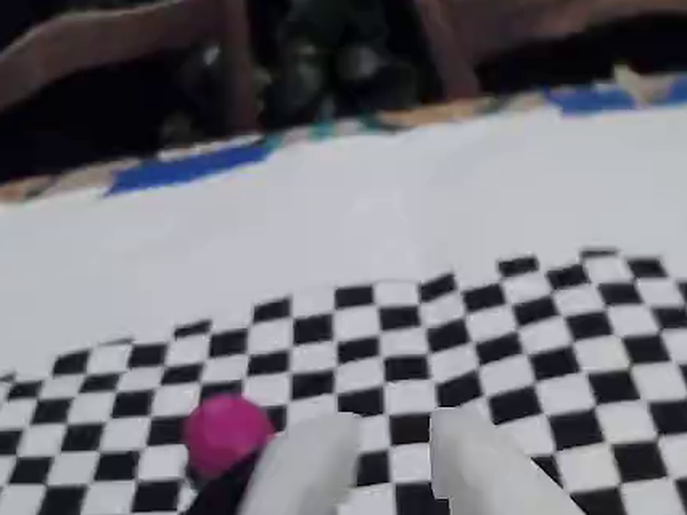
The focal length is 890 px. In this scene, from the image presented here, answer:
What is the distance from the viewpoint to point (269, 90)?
100.8 centimetres

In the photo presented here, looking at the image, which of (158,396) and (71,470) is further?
(158,396)

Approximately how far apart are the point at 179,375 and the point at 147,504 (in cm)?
8.5

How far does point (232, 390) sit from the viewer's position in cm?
37.8

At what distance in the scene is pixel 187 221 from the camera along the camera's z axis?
53.1 cm

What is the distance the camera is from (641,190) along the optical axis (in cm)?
47.4

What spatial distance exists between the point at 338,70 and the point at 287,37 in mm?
75

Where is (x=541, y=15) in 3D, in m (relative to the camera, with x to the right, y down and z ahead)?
(0.158, -0.195, 0.670)

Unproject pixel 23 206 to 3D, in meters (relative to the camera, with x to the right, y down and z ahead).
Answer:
(-0.233, -0.038, 0.605)

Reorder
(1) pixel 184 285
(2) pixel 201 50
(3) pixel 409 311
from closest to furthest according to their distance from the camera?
(3) pixel 409 311 < (1) pixel 184 285 < (2) pixel 201 50

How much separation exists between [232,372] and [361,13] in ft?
2.391

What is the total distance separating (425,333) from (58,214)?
304 mm

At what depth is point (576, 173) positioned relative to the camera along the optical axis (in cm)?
50.3

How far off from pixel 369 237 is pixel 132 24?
1.461ft

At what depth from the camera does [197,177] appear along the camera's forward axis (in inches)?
23.08

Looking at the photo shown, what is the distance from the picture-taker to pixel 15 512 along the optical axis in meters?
0.320

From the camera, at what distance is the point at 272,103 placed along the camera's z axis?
1.012 metres

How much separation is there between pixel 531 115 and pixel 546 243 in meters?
0.184

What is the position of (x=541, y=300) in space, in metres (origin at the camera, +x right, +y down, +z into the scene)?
(0.089, 0.019, 0.391)

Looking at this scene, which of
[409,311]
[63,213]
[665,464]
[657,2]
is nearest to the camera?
[665,464]

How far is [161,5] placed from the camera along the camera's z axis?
806 mm

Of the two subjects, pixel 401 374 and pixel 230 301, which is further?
pixel 230 301

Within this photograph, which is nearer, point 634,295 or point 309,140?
point 634,295
